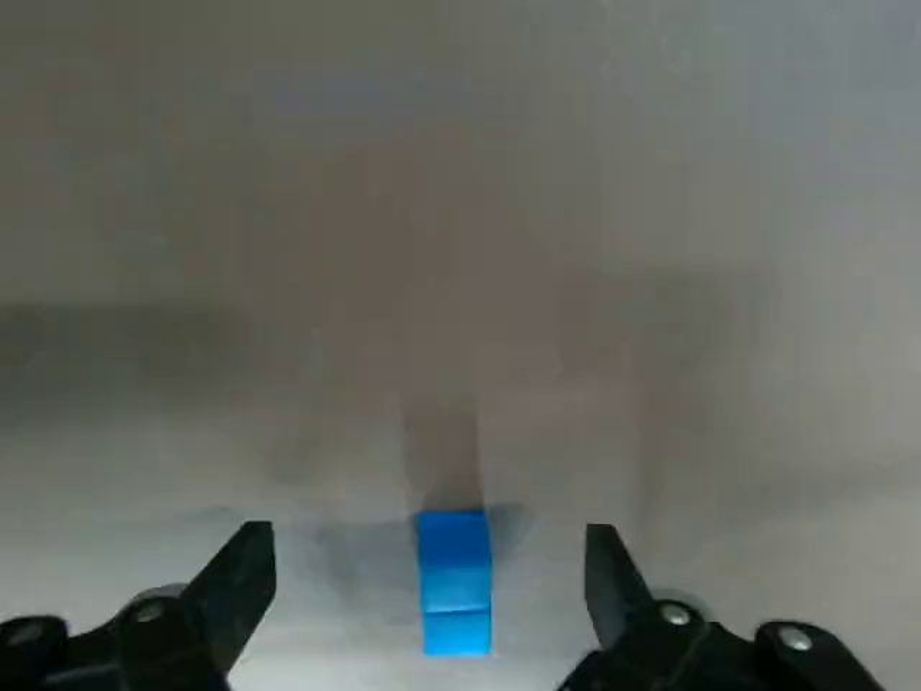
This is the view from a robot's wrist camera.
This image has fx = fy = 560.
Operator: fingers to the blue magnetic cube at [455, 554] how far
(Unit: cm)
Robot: 0.8 centimetres
